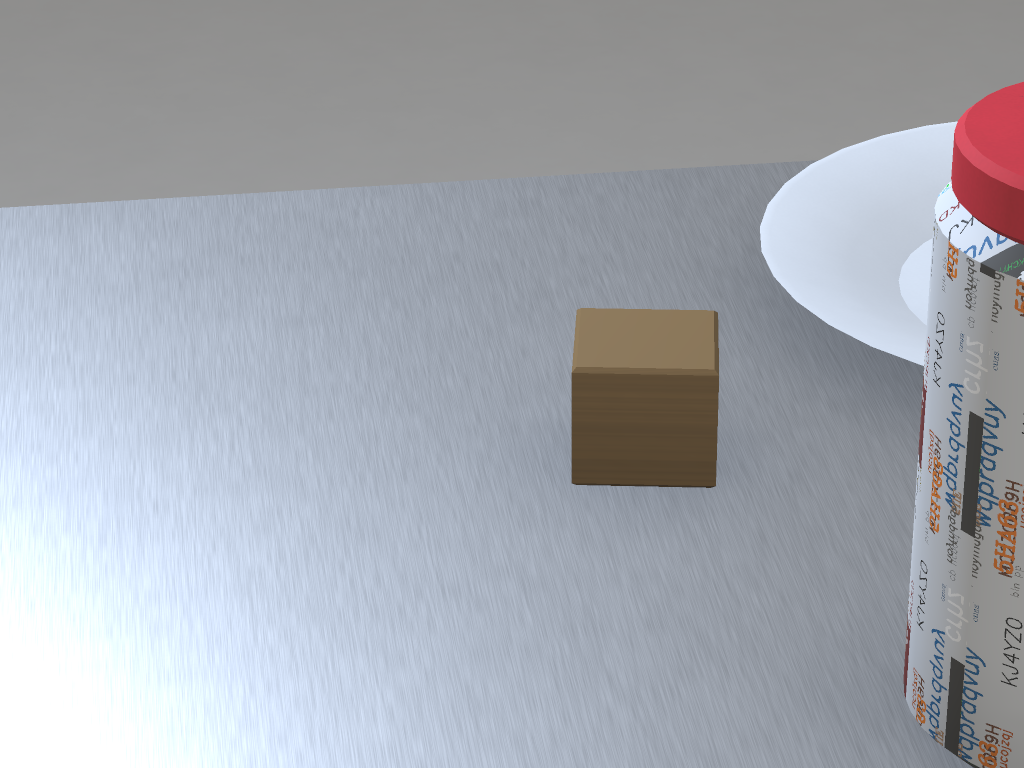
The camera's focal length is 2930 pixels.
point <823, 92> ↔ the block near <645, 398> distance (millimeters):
2506
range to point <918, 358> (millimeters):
808
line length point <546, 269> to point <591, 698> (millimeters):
236
